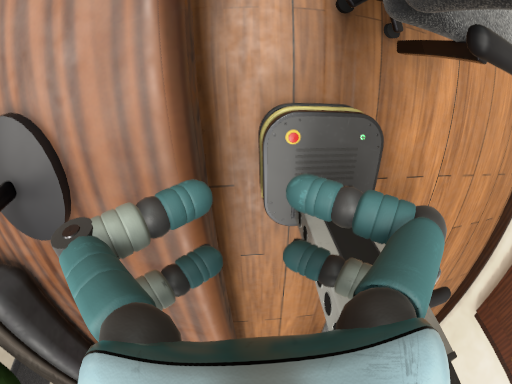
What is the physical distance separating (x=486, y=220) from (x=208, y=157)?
227.4 centimetres

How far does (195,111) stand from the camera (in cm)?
29.2

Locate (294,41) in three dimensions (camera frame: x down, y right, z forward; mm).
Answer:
(-574, 147, 781)

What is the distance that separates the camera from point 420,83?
86.0 centimetres

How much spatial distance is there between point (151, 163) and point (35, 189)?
157 mm

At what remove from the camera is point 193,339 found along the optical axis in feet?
1.29

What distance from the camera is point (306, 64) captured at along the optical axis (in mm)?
829

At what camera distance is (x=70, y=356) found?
0.33 m

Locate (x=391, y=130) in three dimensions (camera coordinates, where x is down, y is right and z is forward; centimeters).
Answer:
(-29.0, 63.9, 97.9)

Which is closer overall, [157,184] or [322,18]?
[157,184]

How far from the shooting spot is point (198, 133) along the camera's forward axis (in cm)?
31.1

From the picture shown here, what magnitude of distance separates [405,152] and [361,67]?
49.4 cm

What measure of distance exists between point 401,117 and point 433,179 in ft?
1.59

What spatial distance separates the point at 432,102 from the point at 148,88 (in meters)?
1.26

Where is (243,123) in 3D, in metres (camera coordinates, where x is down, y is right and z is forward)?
(-0.277, -0.051, 0.941)

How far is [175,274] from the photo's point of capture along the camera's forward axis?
98 millimetres

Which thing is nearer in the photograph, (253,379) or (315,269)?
(253,379)

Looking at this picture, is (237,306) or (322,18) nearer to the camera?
(322,18)

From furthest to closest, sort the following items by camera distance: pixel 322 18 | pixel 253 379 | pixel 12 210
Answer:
pixel 322 18 → pixel 12 210 → pixel 253 379

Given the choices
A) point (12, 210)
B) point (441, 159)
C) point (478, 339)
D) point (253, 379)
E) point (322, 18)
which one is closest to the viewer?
point (253, 379)

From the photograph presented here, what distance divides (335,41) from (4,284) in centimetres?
120.1

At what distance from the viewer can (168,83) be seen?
0.18m

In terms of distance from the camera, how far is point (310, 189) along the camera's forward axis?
0.09 meters
